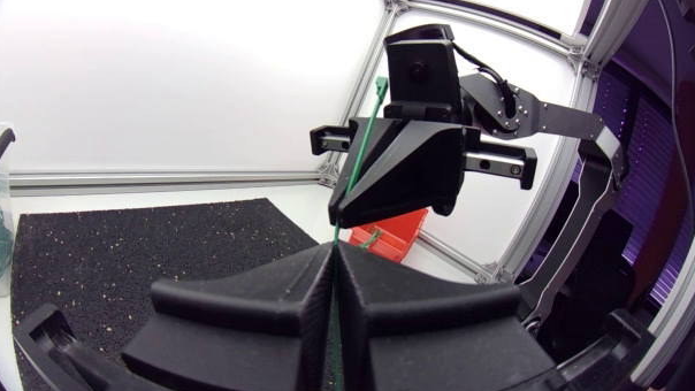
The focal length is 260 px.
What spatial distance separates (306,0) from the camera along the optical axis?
55.7 cm

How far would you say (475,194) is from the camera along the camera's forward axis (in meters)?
0.74

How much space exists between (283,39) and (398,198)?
2.089 feet

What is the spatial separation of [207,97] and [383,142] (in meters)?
0.55

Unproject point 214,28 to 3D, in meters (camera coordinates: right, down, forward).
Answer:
(-0.288, -0.362, 0.429)

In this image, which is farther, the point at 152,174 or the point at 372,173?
the point at 152,174

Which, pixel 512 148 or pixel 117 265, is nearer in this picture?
pixel 512 148

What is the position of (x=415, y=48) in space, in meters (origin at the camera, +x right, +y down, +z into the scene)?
(0.046, -0.095, 0.148)

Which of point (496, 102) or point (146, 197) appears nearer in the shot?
point (496, 102)

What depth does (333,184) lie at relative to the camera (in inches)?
38.32

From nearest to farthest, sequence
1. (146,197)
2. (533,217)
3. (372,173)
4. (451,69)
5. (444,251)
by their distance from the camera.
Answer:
1. (372,173)
2. (451,69)
3. (146,197)
4. (533,217)
5. (444,251)

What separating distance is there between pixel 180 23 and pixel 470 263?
98.5 centimetres

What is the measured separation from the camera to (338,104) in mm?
896

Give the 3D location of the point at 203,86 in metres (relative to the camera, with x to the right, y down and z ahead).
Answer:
(-0.328, -0.244, 0.491)

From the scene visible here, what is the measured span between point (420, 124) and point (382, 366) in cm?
12.9

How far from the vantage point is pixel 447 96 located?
15.6 centimetres

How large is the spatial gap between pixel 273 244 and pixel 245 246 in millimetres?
61

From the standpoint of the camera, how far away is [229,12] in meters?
0.43

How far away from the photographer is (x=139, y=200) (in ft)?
1.37

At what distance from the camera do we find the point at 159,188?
0.48m

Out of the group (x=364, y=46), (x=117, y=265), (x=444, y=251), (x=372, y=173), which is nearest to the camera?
(x=372, y=173)

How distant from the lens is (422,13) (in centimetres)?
75.2

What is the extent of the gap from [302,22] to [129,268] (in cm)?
69.4
